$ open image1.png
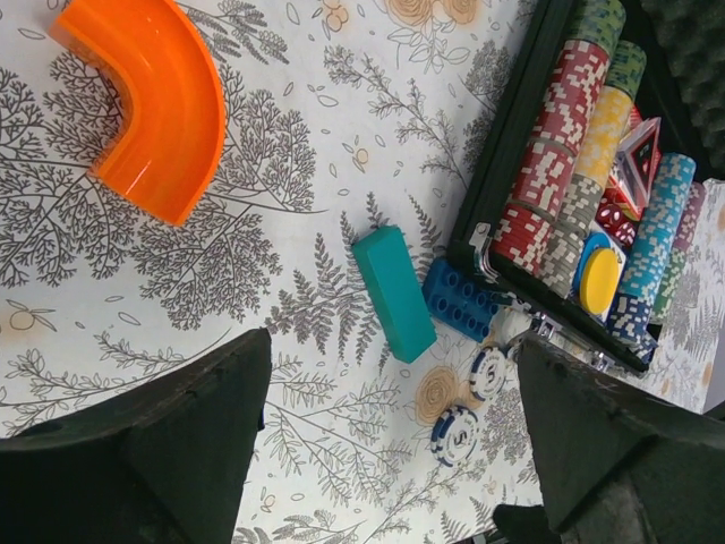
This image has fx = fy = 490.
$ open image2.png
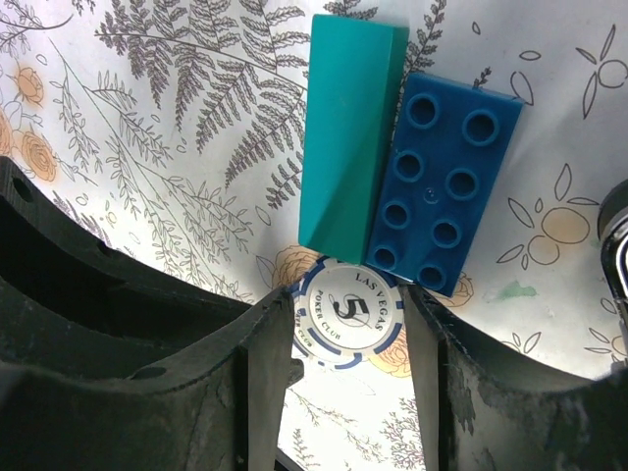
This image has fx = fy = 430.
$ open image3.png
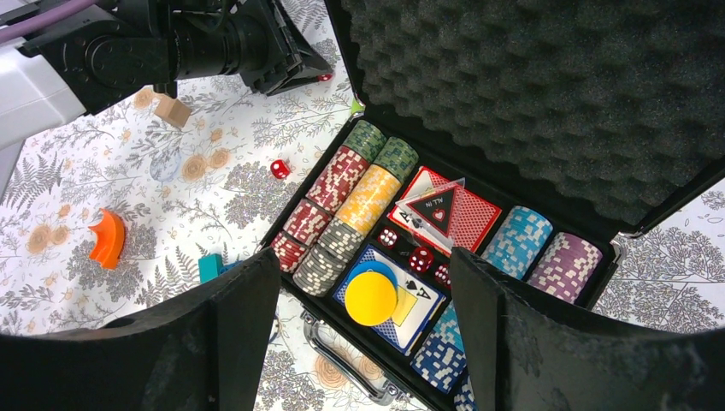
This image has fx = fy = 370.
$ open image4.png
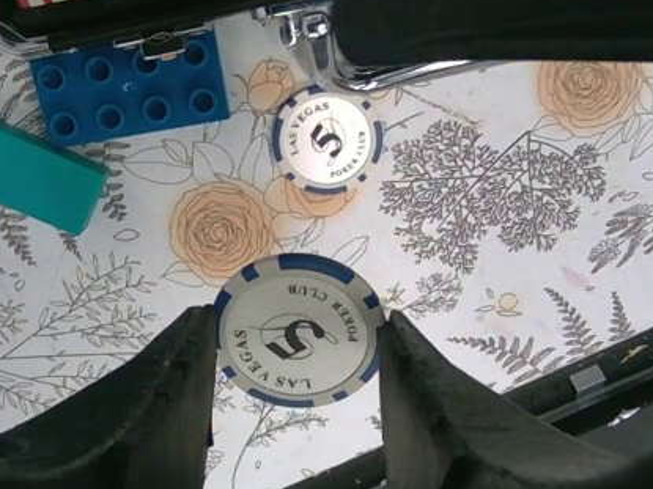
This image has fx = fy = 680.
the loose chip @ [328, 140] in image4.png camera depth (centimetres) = 24.5
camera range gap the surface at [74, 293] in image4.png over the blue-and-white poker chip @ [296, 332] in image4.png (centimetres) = 10.8
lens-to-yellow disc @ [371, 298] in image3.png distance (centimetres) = 34.7
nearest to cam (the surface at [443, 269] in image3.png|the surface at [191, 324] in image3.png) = surface at [191, 324] in image3.png
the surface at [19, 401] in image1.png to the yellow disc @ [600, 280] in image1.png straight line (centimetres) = 34.1
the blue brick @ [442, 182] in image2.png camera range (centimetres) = 12.3
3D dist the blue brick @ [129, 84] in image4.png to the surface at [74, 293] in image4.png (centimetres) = 8.5
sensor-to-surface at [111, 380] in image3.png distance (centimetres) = 5.3
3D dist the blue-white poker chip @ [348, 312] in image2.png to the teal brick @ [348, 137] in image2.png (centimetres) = 6.5
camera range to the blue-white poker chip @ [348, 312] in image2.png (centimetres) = 15.7
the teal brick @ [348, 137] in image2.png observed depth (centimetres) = 12.8
